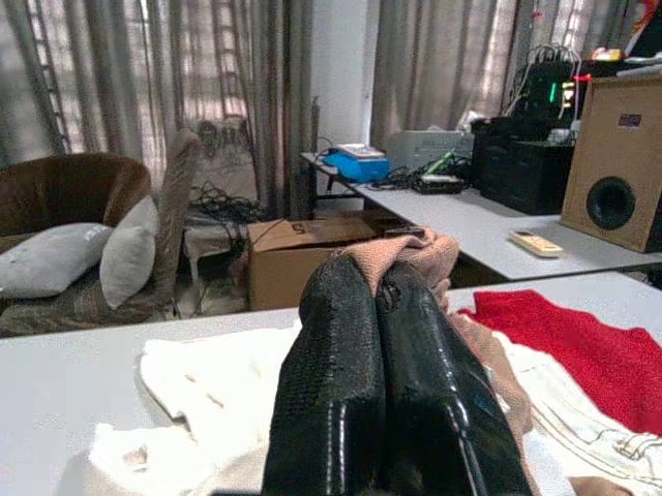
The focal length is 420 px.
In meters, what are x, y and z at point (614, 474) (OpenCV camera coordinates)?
(0.181, 0.145, 0.270)

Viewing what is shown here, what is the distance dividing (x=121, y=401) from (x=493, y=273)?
57.8 centimetres

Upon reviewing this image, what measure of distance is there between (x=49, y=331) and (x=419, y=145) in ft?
3.673

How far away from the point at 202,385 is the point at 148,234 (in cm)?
80.3

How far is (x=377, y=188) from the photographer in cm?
124.8

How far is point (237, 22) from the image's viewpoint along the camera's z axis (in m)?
1.717

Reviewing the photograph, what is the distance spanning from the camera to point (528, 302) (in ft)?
1.771

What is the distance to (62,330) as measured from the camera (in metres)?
1.025

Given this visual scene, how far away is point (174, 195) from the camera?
1113 mm

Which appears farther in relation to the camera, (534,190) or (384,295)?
(534,190)

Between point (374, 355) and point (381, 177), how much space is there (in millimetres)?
1269

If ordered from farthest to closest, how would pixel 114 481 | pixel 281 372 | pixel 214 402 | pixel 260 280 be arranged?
pixel 260 280
pixel 214 402
pixel 114 481
pixel 281 372

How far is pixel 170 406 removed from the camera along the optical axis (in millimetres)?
364

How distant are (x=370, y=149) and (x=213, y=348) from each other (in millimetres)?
1033

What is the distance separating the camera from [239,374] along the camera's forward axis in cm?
40.6

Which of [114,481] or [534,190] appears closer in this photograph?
[114,481]

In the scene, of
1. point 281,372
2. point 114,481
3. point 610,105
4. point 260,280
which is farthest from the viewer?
point 260,280

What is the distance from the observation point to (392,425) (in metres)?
0.061

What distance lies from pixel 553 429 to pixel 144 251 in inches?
39.58

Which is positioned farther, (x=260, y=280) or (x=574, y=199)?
(x=260, y=280)

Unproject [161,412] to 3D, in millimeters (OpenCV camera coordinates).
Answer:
(-154, 146, 374)

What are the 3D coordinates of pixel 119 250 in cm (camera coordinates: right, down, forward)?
(-54.6, 0.1, 106.2)

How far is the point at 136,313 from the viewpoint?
108.4 centimetres
